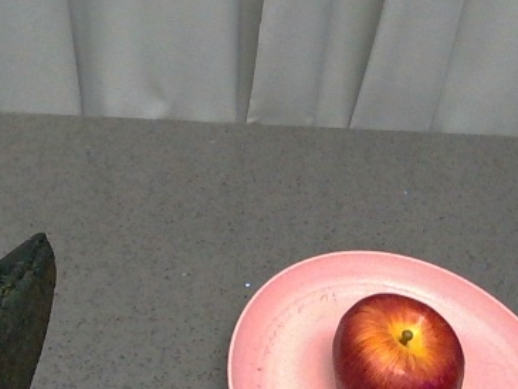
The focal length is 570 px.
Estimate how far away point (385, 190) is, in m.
0.600
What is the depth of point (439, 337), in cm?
34.7
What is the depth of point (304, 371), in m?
0.401
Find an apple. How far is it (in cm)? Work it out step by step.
Position in the image: (398, 361)
Opposite edges: (336, 378), (461, 347)
Apparent size = sqrt((461 - 336)^2 + (378 - 347)^2) = 129 px
True size ≈ 7.9 cm
Distance from the camera = focal length * true size / apparent size = 570 * 7.9 / 129 = 34.9 cm
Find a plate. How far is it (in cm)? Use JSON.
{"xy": [277, 369], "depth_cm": 39.9}
